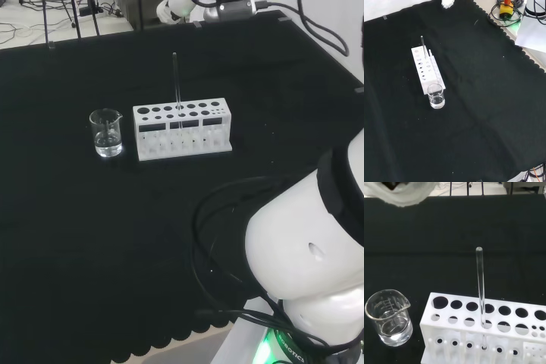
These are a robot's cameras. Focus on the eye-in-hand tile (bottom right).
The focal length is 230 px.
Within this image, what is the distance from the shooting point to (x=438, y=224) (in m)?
0.749

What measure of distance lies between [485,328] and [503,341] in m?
0.095

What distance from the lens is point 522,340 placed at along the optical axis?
1.195ft

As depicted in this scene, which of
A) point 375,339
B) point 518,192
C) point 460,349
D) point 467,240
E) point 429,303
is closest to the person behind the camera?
point 460,349

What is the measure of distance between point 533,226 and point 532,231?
24 millimetres

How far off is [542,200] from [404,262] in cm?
54.2

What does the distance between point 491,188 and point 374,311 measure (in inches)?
86.16

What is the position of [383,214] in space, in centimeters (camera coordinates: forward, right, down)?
(80.2, -24.4, -19.9)

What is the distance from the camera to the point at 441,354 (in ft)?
1.420

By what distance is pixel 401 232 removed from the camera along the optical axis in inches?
28.58

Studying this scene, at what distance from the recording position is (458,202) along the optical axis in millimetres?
843

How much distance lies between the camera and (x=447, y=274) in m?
0.588

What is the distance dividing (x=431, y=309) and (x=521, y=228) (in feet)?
1.453

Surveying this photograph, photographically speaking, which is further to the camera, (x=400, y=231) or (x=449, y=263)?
(x=400, y=231)

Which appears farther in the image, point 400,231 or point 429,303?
point 400,231

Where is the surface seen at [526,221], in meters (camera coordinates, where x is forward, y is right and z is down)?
(0.737, 0.226, -0.162)

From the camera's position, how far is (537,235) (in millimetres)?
685

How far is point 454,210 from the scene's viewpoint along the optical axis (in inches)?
31.58

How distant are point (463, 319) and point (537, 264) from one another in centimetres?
30.5

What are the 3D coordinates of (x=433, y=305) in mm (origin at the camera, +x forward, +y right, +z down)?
(422, -40, 58)

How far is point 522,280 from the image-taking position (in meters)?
0.564

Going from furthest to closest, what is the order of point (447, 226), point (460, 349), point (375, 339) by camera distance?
1. point (447, 226)
2. point (375, 339)
3. point (460, 349)

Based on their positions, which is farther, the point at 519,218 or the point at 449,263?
the point at 519,218
